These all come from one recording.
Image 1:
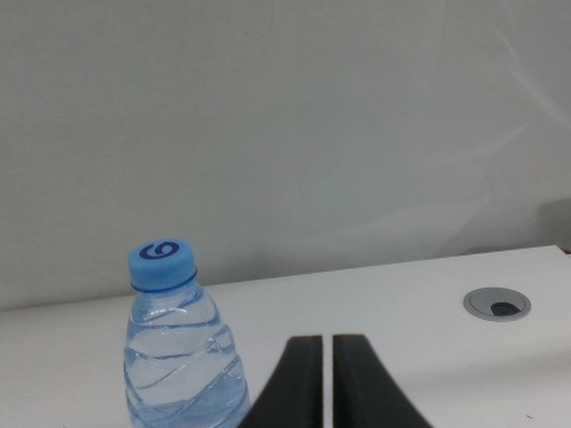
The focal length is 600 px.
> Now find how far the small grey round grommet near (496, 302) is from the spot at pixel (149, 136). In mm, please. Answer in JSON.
{"estimate_mm": 349}
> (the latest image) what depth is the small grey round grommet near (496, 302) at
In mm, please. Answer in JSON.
{"estimate_mm": 530}
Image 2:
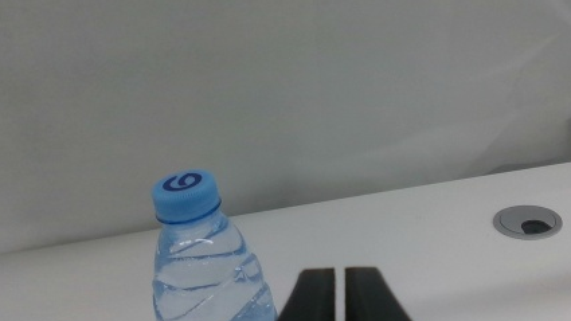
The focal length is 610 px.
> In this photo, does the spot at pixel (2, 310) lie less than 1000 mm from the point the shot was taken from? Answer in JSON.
{"estimate": true}
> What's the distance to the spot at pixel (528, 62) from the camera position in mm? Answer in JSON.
{"estimate_mm": 607}
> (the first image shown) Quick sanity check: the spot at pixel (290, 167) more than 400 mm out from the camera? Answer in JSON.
{"estimate": true}
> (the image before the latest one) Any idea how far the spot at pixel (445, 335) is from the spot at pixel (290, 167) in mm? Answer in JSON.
{"estimate_mm": 219}
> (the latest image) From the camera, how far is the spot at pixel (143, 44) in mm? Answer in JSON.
{"estimate_mm": 552}
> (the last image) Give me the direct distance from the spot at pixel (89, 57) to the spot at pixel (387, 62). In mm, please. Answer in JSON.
{"estimate_mm": 277}
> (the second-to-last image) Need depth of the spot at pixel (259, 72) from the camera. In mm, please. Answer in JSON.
{"estimate_mm": 554}
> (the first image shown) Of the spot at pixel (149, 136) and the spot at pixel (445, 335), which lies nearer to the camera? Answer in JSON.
{"estimate": "spot at pixel (445, 335)"}
